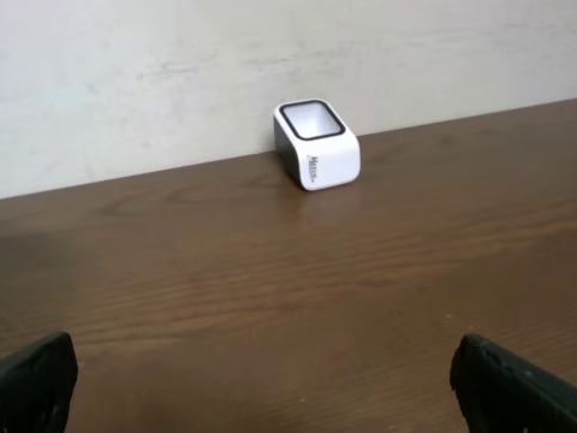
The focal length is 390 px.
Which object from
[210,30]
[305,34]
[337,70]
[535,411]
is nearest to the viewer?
[535,411]

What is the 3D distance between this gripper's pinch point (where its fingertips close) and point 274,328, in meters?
0.233

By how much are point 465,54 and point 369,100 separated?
19.2cm

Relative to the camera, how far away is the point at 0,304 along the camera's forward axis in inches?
13.62

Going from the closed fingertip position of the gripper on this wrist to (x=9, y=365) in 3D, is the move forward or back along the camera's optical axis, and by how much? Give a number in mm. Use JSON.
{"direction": "back", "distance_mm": 25}

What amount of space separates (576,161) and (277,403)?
1.836 ft

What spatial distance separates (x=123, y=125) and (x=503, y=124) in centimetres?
64.3

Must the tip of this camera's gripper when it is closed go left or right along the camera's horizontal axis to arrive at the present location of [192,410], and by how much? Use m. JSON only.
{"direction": "left", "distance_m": 0.058}

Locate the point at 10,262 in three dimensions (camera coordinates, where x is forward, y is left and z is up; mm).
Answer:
(402, 303, -50)

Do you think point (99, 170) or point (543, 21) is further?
point (543, 21)

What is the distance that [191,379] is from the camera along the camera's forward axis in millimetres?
281

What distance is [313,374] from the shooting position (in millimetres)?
283

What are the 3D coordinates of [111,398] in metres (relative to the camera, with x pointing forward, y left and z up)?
(0.266, 0.126, -0.129)

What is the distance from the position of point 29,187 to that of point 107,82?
19.1cm

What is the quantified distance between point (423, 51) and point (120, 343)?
24.73 inches

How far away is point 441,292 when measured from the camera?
353 millimetres

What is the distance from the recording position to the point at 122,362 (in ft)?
0.962

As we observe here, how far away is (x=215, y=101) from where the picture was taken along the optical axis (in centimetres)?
57.5

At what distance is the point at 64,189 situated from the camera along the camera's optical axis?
549 millimetres

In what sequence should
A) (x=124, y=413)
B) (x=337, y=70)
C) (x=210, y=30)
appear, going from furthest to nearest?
(x=337, y=70), (x=210, y=30), (x=124, y=413)

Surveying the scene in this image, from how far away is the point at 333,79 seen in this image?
626 millimetres

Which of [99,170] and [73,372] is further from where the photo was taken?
[99,170]

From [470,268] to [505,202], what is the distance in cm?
15.1

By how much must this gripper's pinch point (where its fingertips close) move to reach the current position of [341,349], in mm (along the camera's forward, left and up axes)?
(208, -48, -68)

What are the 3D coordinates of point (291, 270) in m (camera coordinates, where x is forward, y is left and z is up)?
(0.385, -0.002, -0.053)

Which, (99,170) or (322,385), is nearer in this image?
(322,385)

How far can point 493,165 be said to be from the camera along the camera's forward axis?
0.575 m
